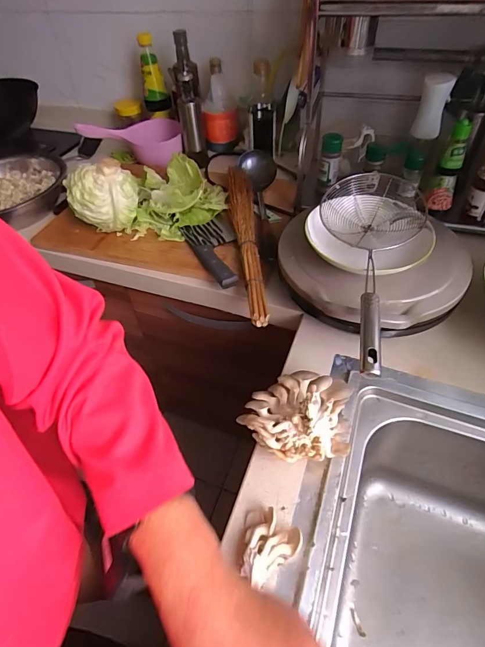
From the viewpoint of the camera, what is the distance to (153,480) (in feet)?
0.86

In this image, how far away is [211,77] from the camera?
0.85m

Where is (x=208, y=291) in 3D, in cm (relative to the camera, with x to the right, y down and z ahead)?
(-6.3, -6.1, 65.7)

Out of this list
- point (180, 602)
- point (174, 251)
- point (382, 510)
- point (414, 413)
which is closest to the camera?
point (180, 602)

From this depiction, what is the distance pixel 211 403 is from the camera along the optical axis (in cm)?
103.2

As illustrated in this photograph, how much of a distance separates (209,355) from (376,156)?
1.858 feet

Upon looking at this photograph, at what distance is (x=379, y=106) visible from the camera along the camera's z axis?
750 mm

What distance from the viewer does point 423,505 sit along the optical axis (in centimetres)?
60.5

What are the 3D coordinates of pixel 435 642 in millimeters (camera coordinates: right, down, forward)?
(246, 402, 516)

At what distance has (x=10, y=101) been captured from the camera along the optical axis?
40.83 inches

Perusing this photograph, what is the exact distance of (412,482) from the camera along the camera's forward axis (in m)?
0.60

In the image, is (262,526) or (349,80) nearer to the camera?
(262,526)

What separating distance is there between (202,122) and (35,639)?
3.404 ft

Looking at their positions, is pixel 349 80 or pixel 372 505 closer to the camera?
pixel 372 505

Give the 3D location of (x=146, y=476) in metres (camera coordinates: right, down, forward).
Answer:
(-0.066, 0.102, 0.262)

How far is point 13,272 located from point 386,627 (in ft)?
2.01

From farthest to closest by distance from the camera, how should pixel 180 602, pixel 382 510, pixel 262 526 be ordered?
pixel 382 510 → pixel 262 526 → pixel 180 602

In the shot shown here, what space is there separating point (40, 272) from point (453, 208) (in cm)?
77.5

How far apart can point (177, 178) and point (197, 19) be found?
1.535 feet

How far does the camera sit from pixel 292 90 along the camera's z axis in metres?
0.78

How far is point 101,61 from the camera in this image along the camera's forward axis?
1080 mm

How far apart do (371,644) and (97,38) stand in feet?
4.82
